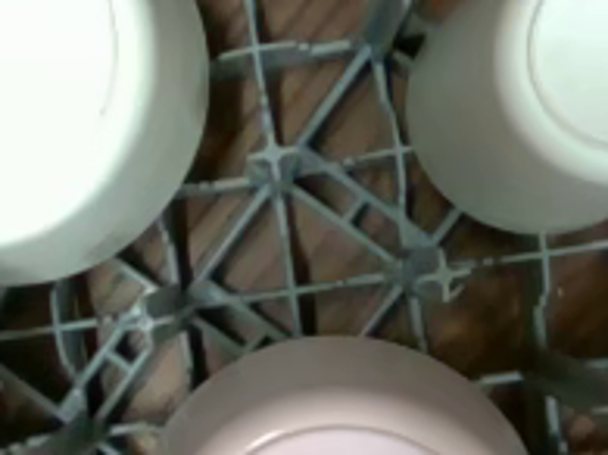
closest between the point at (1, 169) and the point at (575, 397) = point at (1, 169)
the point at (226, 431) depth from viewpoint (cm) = 25
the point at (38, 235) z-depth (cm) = 26
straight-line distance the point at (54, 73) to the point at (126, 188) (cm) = 4
